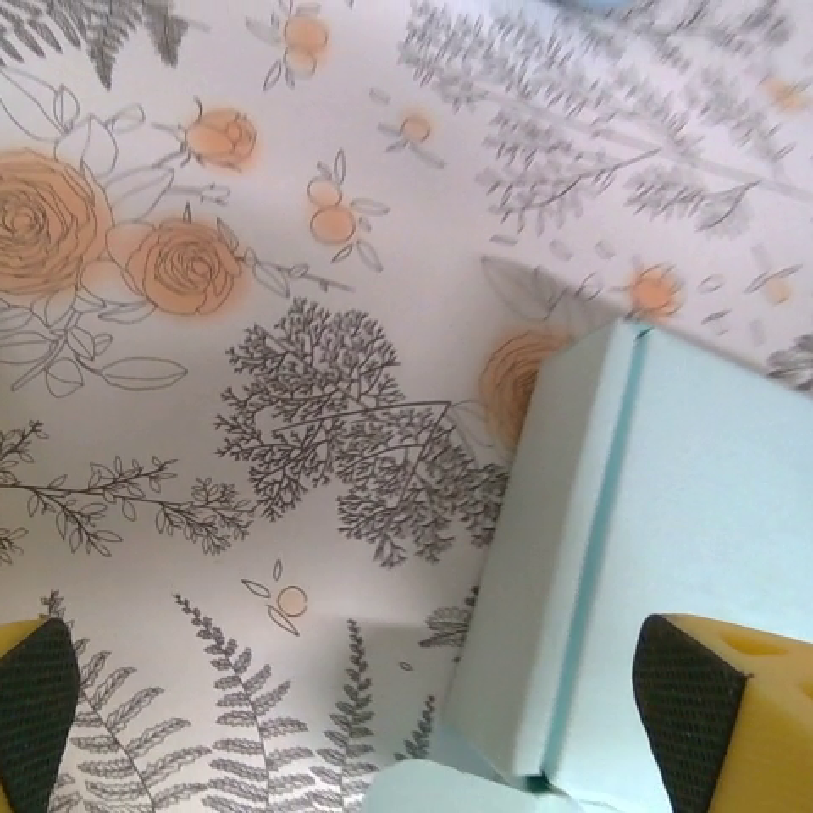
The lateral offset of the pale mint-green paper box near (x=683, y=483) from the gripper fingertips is 76 mm right.
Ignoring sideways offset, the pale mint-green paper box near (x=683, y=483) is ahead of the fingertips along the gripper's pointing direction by 58 mm.
